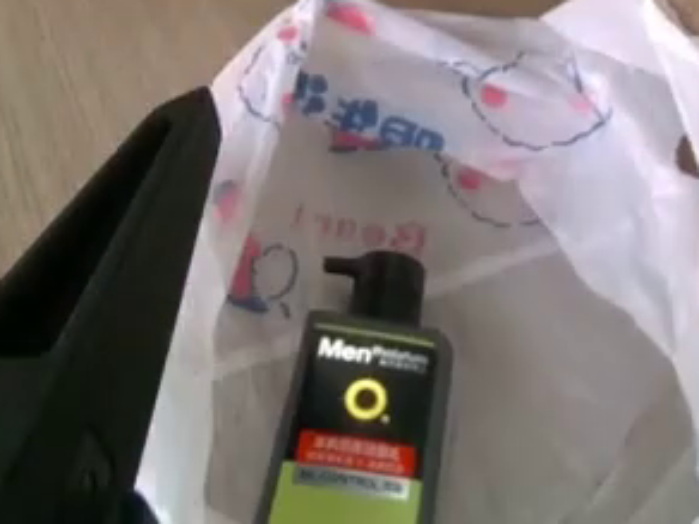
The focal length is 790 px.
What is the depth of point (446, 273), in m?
0.397
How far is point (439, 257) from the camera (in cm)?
40.1
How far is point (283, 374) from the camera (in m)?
0.348
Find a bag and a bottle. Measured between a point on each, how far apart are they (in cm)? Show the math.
Bag: at (458, 139), depth ≈ 41.5 cm
Bottle: at (348, 501), depth ≈ 29.4 cm
Offset across the image ≈ 14.4 cm
Depth offset = 41.5 − 29.4 = 12.1 cm
Distance = √(offset across the image² + depth offset²) = √(14.4² + 12.1²) = 18.8 cm
